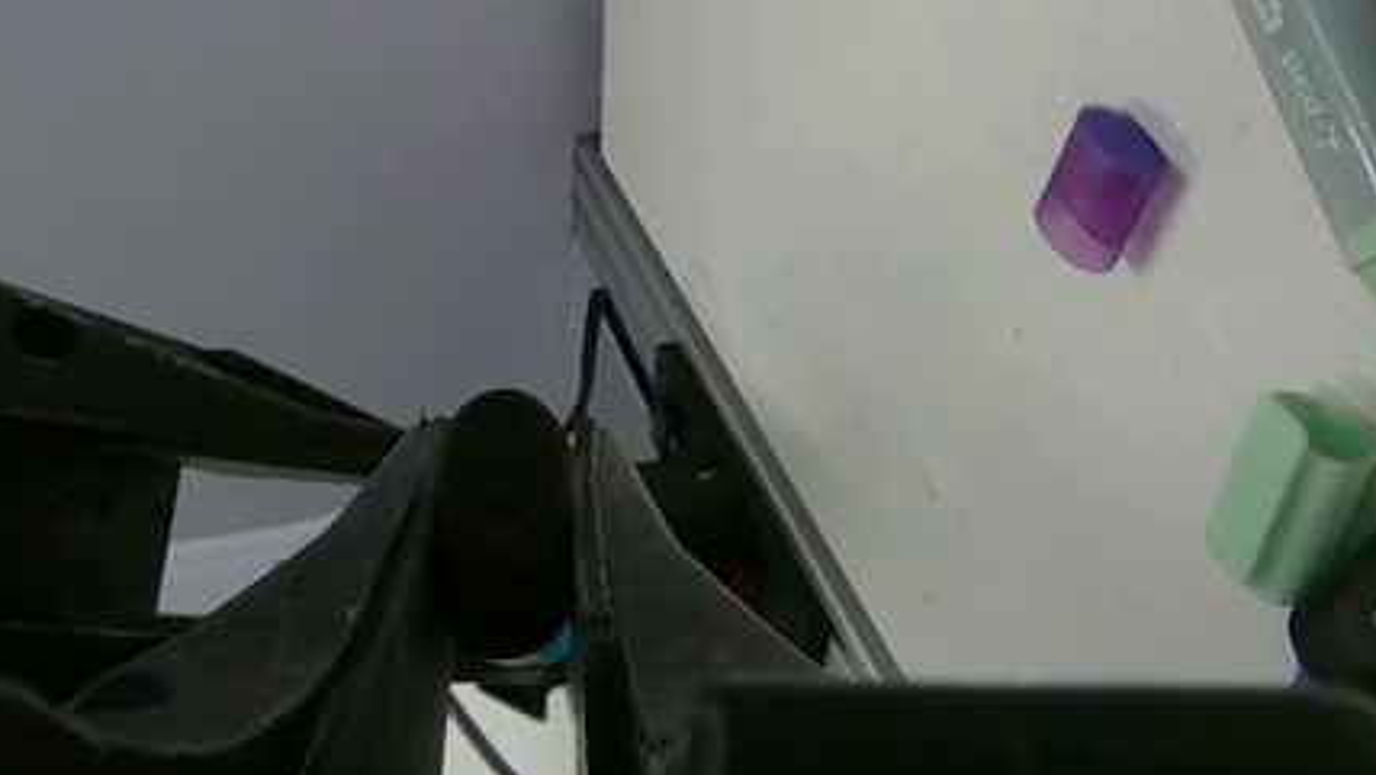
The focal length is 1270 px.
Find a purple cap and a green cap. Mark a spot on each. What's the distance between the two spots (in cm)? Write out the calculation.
Purple cap: at (1110, 165), depth ≈ 28.6 cm
Green cap: at (1303, 461), depth ≈ 23.6 cm
Offset in the image plane ≈ 6.3 cm
Depth offset = 28.6 − 23.6 = 5.0 cm
Total distance = √(offset in the image plane² + depth offset²) = √(6.3² + 5.0²) = 8.0 cm
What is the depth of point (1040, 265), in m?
0.338
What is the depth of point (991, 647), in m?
0.393
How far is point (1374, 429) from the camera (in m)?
0.238
